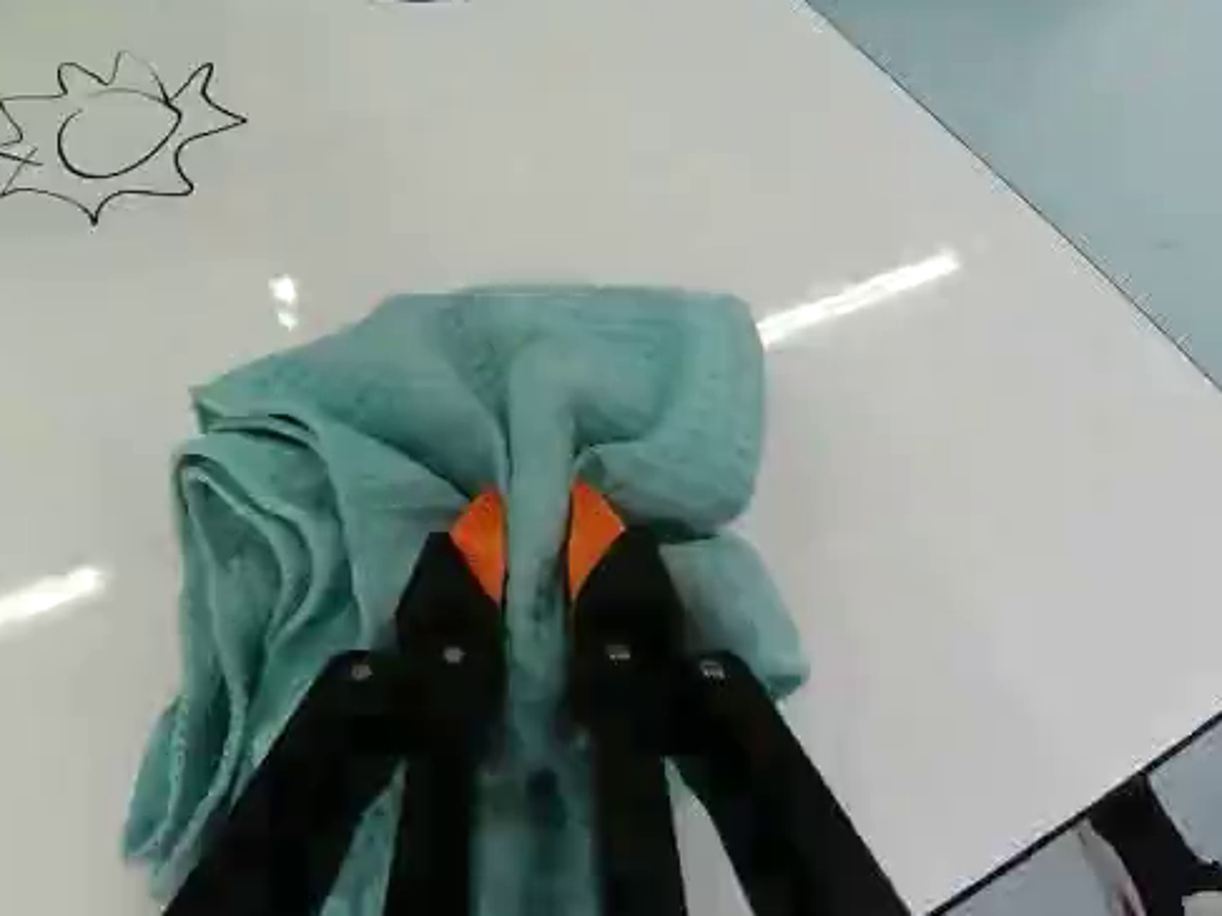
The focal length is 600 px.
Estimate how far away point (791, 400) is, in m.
0.233
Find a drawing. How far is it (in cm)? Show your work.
Pixel: (111, 136)
Endpoints: (15, 165), (213, 101)
Size in pixels = √((213 − 15)² + (165 − 101)²) = 208 px
True size ≈ 10.2 cm
Depth = focal length × true size / size in pixels = 600 × 10.2 / 208 = 29.4 cm
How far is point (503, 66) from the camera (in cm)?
32.7
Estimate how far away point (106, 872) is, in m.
0.166
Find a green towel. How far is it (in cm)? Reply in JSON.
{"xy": [294, 468], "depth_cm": 18.4}
